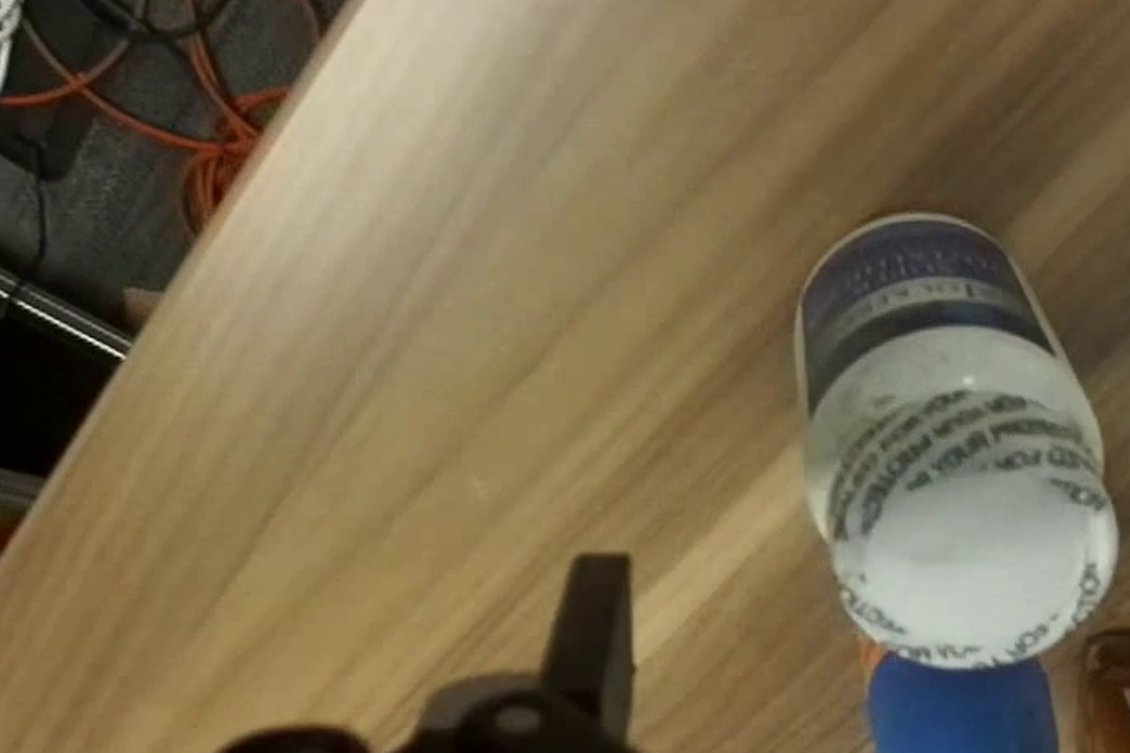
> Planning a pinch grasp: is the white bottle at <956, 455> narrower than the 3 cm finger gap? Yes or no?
no
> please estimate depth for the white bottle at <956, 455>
about 0.162 m
